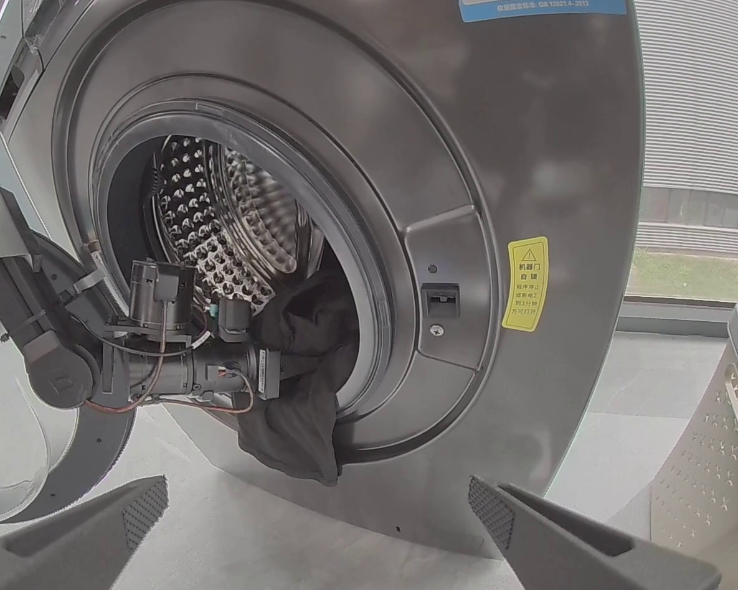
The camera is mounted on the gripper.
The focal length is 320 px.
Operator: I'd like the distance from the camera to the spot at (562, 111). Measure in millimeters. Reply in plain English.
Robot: I'd estimate 115mm.
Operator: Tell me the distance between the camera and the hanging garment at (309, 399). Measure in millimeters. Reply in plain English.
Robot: It's roughly 303mm from the lens.
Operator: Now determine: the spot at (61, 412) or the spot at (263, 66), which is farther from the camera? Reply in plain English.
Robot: The spot at (61, 412), I'd say.
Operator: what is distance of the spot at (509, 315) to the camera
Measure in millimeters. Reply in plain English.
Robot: The spot at (509, 315) sits about 174mm away.
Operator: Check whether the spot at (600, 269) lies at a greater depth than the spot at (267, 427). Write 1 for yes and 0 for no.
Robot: 0
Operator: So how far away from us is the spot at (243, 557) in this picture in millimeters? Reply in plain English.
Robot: Its depth is about 437mm.
